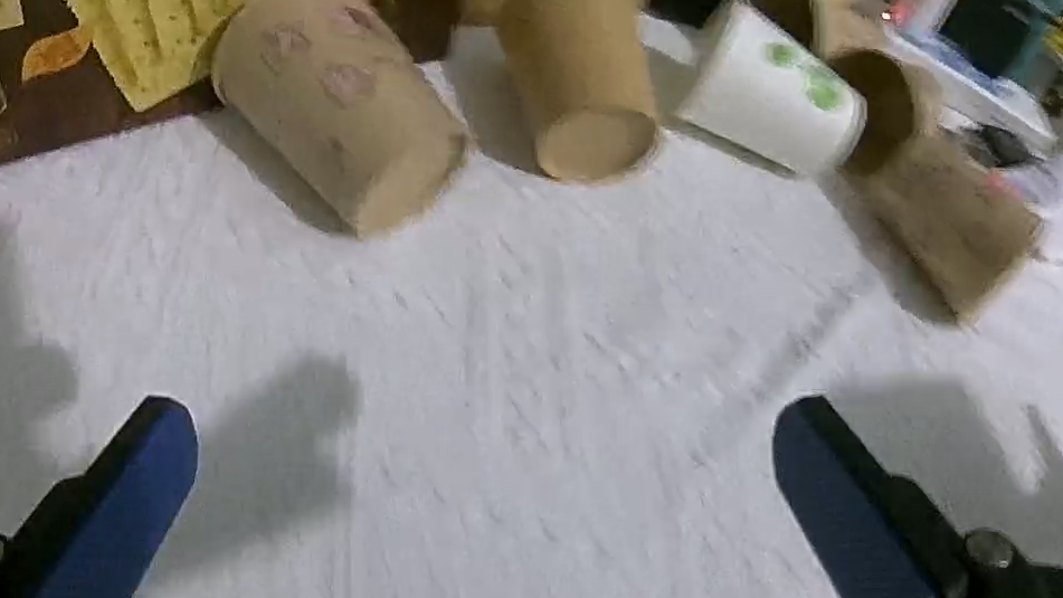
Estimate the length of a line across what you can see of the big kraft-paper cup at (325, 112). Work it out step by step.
Physical size ≈ 6.0 cm
Edge pixels: (276, 148), (409, 54)
Apparent size = sqrt((409 - 276)^2 + (148 - 54)^2) = 163 px
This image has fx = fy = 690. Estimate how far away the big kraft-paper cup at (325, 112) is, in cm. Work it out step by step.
Distance = focal length * physical size / apparent size = 690 * 6.0 / 163 = 25.4 cm
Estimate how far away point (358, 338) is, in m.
0.231
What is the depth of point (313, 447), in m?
0.200
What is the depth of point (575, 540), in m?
0.197
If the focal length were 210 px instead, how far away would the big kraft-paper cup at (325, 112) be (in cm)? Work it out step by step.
Distance = focal length * physical size / apparent size = 210 * 6.0 / 163 = 7.7 cm
